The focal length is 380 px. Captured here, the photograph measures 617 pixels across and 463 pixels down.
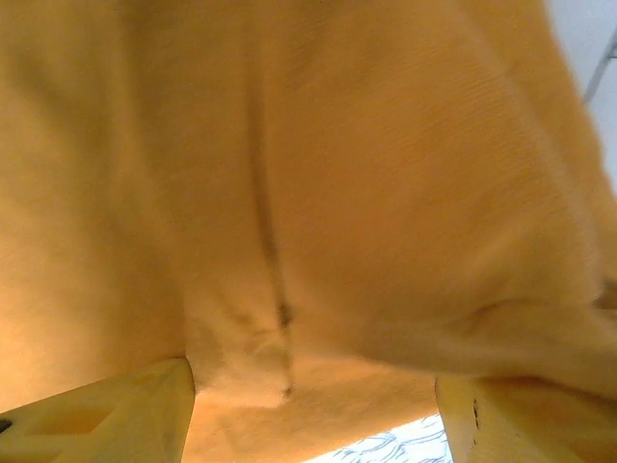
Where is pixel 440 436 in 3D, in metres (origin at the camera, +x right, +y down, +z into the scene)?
(0.038, 0.061, 0.111)

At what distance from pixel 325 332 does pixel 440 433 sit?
54mm

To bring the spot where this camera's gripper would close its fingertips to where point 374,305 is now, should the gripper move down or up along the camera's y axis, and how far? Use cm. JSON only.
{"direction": "up", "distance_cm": 1.9}

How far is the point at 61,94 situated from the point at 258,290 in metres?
0.060

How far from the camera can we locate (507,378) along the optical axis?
0.076 meters

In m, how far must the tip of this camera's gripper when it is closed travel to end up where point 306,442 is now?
0.025

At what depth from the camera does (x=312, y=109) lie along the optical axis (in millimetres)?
79

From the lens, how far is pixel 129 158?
0.271 ft

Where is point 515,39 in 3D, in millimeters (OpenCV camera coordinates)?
(40, -38, 73)

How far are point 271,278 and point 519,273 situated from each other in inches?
2.12

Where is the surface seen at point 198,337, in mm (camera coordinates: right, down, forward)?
(-28, 26, 93)

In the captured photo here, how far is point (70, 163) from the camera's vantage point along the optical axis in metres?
0.083

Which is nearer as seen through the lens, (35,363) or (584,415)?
(584,415)

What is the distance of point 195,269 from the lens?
8.9 centimetres

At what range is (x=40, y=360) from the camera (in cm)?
9.3

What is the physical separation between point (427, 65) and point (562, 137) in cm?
3.2

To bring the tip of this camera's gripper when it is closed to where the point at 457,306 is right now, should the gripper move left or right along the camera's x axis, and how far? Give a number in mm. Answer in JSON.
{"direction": "right", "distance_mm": 31}

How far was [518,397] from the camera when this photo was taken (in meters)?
0.070

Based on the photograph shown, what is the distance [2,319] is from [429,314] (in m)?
0.101

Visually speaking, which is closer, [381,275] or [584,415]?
[584,415]

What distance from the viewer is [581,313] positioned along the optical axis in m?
0.076

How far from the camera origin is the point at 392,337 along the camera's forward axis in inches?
3.39

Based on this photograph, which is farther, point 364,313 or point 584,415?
point 364,313

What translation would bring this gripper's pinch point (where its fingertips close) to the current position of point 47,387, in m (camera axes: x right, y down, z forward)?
(-0.068, 0.004, 0.001)

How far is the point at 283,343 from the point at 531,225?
6.1cm
